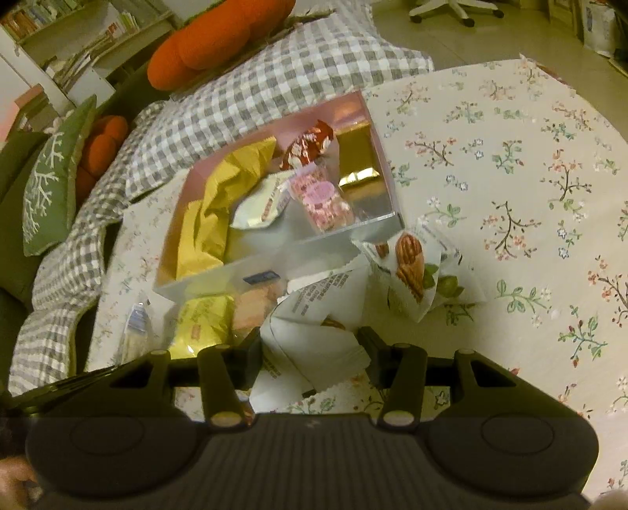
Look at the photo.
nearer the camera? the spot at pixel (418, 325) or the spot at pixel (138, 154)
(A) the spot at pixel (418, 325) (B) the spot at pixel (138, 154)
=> A
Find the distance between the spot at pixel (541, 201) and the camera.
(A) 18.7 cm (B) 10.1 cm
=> A
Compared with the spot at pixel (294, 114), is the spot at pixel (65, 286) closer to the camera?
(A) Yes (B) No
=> B
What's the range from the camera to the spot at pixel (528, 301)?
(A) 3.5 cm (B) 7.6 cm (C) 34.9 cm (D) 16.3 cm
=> D
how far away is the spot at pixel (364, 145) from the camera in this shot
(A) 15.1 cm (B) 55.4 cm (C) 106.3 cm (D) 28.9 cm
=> D
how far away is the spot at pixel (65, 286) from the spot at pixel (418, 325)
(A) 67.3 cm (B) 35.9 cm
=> A
